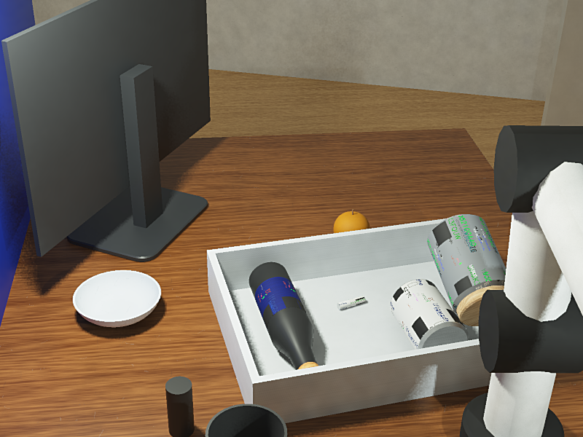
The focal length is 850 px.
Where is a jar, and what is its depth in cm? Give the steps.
Pixel: (466, 263)
Edge pixels: (442, 280), (500, 257)
Size in the image = √((500 - 442)² + (280 - 257)²) = 62 px
Actual size ≈ 8.3 cm
Distance = focal length × actual size / size in the image = 850 × 8.3 / 62 = 113.8 cm
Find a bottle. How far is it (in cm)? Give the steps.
Pixel: (283, 314)
Edge pixels: (265, 324), (304, 309)
Size in the image = √((304 - 265)² + (324 - 309)²) = 42 px
Actual size ≈ 5.7 cm
Distance = focal length × actual size / size in the image = 850 × 5.7 / 42 = 115.4 cm
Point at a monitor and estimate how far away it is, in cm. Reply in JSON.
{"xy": [109, 121], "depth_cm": 130.8}
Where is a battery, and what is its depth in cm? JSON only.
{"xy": [350, 302], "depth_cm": 126.1}
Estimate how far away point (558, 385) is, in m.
1.130
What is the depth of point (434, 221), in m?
1.345
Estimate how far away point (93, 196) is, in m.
1.312
